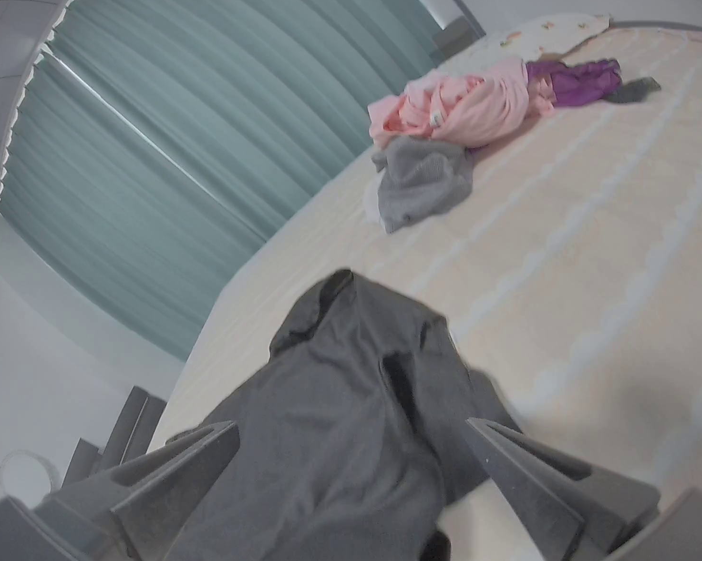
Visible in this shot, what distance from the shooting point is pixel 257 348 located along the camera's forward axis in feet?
1.368

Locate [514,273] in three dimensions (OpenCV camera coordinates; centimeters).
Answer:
(12.9, -0.8, 17.5)

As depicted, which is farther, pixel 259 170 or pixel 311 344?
pixel 259 170

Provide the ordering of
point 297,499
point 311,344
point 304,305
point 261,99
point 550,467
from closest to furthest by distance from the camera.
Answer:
point 550,467 → point 297,499 → point 311,344 → point 304,305 → point 261,99

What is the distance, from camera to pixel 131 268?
5.058 ft

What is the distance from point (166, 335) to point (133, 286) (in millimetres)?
576

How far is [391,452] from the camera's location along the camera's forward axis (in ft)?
0.470

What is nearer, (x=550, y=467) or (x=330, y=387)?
(x=550, y=467)

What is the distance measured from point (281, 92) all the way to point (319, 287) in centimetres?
136.9

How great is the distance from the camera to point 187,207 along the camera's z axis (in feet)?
4.571

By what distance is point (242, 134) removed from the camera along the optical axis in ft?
4.042

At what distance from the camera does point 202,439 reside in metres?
0.065

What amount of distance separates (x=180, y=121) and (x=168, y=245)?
83.6 cm

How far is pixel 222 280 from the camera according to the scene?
170.6cm

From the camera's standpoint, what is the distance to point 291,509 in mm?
153

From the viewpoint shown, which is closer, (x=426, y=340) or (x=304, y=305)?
(x=426, y=340)

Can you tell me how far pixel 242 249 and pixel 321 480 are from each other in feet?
5.426

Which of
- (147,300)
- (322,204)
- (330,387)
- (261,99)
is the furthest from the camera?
(147,300)

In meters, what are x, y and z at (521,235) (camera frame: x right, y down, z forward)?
(0.150, -0.042, 0.192)

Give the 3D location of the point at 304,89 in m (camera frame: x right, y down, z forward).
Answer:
(-0.247, -1.048, 1.155)

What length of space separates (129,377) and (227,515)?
234.7cm

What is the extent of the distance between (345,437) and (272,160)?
4.915 feet

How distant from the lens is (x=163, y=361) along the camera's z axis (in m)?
1.909
